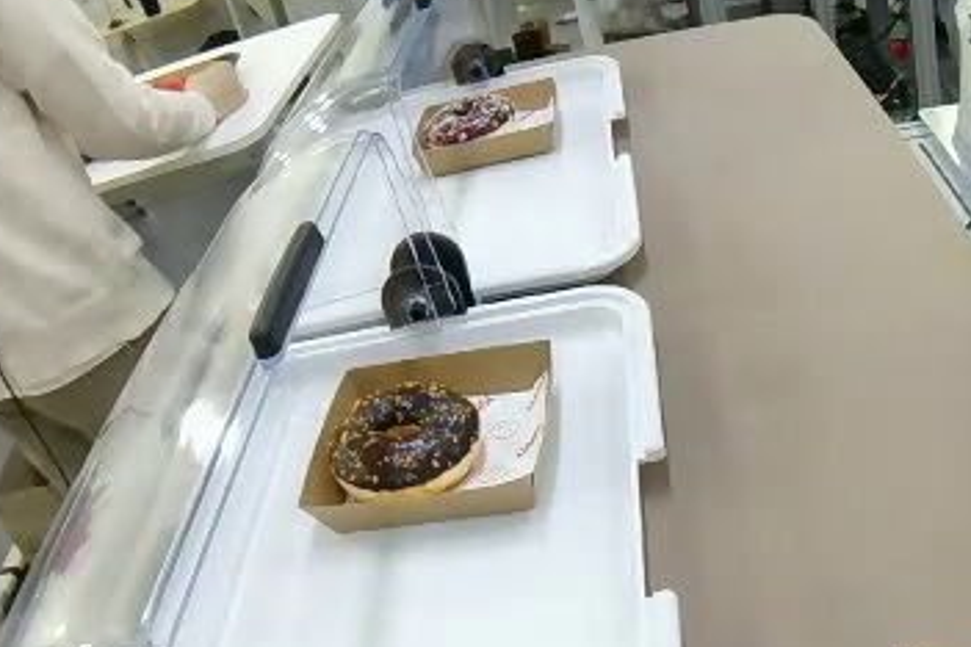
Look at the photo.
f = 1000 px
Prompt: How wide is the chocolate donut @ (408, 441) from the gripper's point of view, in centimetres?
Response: 9.1

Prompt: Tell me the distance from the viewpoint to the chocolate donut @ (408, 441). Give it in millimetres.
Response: 587

